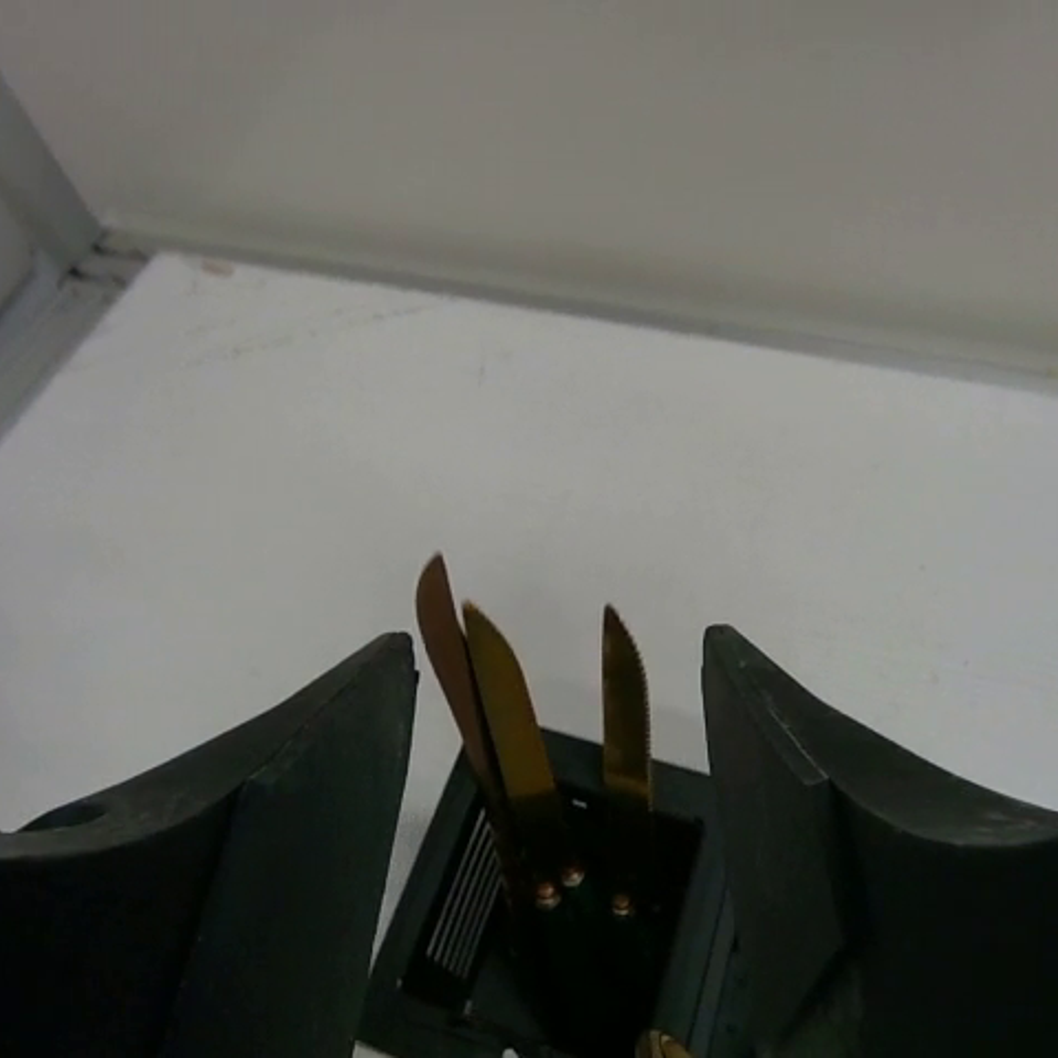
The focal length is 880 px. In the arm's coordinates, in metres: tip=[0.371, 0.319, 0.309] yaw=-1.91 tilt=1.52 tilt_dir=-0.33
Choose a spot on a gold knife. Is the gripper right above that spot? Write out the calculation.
Gold knife: pixel (532, 794)
Where the gripper would land: (612, 914)
Error right in the picture ≈ -0.025 m
Error up in the picture ≈ 0.031 m
Picture right, in the arm's axes = (cos(yaw), sin(yaw)) = (cos(-1.91), sin(-1.91)) = (-0.333, -0.943)
Picture up, in the arm's axes = (-sin(yaw), cos(yaw)) = (0.943, -0.333)
Move = error right × picture right + error up × picture up = -0.025 × (-0.333, -0.943) + 0.031 × (0.943, -0.333) = (0.038, 0.013) m
New position = tip + move = (0.371, 0.319) + (0.038, 0.013) = (0.409, 0.332) m
Distance to move = √(0.038² + 0.013²) = 0.040 m
Lined up (within 0.02 m)? 0.040 ≥ 0.02, so no
